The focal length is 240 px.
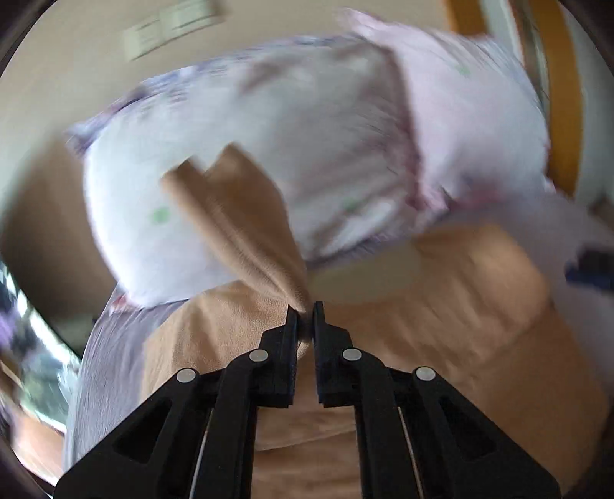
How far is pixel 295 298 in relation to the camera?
102 millimetres

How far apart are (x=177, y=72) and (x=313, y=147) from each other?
0.251m

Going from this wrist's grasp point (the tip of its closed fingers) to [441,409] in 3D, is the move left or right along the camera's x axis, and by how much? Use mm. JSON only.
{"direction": "right", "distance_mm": 38}

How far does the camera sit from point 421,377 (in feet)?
0.200

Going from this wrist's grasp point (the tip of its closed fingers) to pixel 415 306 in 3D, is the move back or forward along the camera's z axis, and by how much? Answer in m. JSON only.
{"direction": "forward", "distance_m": 0.100}

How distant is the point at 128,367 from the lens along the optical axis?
0.228 meters

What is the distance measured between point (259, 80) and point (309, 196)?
15.9 cm

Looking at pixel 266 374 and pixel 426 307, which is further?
pixel 426 307

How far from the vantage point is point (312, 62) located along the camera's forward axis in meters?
0.233

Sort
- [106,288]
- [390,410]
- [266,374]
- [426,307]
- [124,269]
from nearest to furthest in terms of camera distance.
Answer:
[390,410], [266,374], [426,307], [124,269], [106,288]

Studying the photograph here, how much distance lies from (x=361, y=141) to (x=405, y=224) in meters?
0.140

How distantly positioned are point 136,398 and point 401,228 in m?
0.434

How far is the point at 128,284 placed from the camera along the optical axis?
302mm

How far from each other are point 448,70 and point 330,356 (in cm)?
43.3

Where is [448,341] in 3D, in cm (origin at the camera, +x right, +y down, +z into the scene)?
(13.7, 8.8, 18.6)

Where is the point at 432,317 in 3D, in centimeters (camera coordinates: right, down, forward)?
(13.2, 7.0, 21.3)

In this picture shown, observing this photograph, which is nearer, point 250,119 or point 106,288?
point 250,119

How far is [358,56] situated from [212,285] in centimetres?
38.3

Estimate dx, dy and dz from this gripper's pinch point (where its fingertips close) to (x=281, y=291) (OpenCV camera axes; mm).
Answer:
(-10, -17, -29)

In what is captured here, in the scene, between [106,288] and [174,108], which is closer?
[174,108]

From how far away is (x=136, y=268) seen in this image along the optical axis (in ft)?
0.921

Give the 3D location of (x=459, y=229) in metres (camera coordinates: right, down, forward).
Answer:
(0.226, -0.030, 0.294)

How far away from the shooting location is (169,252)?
26.9cm

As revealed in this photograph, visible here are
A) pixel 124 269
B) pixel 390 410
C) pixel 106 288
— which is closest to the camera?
pixel 390 410

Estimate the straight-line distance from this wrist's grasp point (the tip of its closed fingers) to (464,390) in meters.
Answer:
0.161

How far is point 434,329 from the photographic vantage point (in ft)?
0.660

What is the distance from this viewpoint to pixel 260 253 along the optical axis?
9.7 cm
